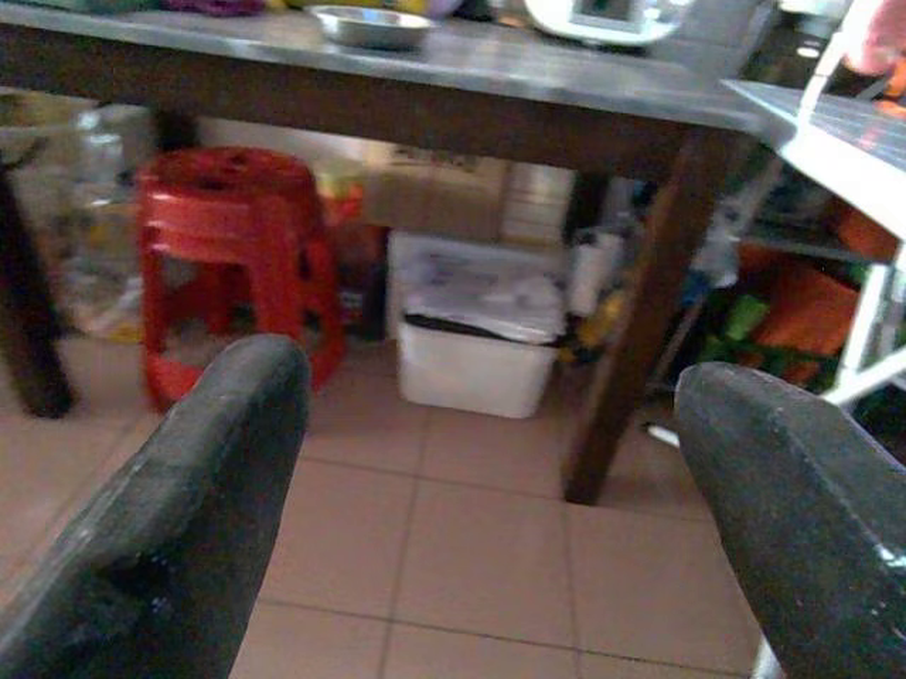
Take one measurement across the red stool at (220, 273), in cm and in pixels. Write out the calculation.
Real size ≈ 35.4 cm
Opposite edges: (144, 283), (332, 260)
Size in pixels = √((332 - 144)² + (283 - 260)²) = 189 px
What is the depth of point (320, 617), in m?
0.853
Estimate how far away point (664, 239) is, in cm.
75.1
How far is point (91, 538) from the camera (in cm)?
5.6
